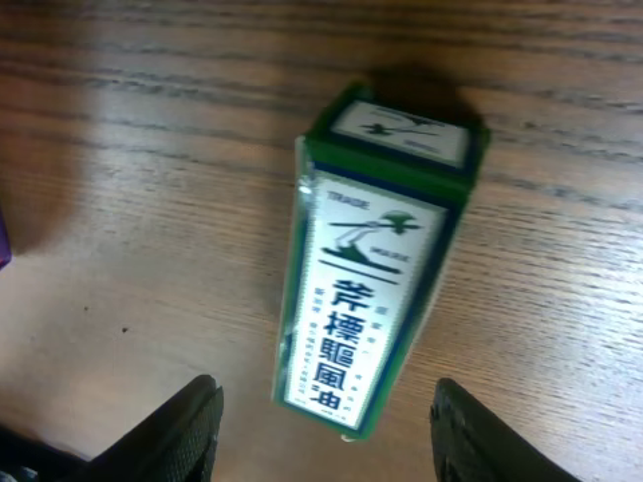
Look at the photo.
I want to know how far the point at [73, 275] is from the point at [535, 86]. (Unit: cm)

approximately 18.8 centimetres

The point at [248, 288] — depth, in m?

approximately 0.150 metres

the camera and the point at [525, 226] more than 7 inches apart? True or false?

false

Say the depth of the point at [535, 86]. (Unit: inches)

approximately 3.3 inches

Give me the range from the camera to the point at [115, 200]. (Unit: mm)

approximately 147 millimetres

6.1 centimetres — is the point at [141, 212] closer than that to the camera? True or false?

false

